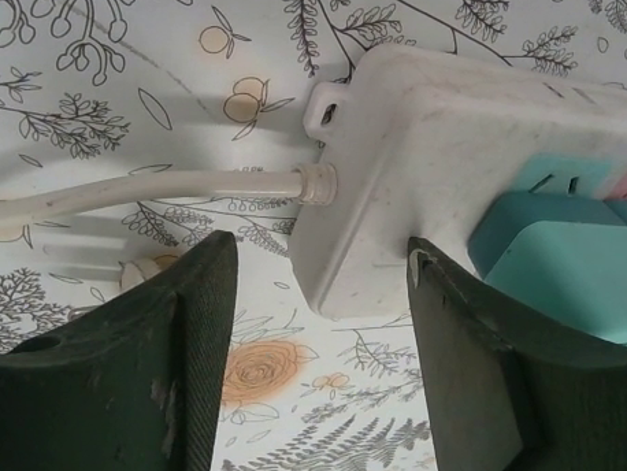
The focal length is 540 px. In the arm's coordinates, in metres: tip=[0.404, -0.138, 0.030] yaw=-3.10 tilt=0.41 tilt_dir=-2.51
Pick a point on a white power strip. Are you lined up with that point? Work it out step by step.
White power strip: pixel (430, 149)
Spot straight below the gripper: (319, 245)
Error right in the image ≈ 0.024 m
Error up in the image ≈ 0.034 m
Image right, in the arm's axes = (cos(yaw), sin(yaw)) = (cos(-3.10), sin(-3.10)) = (-0.999, -0.042)
Image up, in the arm's axes = (-sin(yaw), cos(yaw)) = (0.042, -0.999)
Move = error right · image right + error up · image up = 0.024 · (-0.999, -0.042) + 0.034 · (0.042, -0.999) = (-0.023, -0.035) m
Target = tip + move = (0.404, -0.138) + (-0.023, -0.035) = (0.381, -0.173) m
Length of the move = √((-0.023)² + (-0.035)²) = 0.042 m
Lined up (within 0.02 m)? 0.042 ≥ 0.02, so no
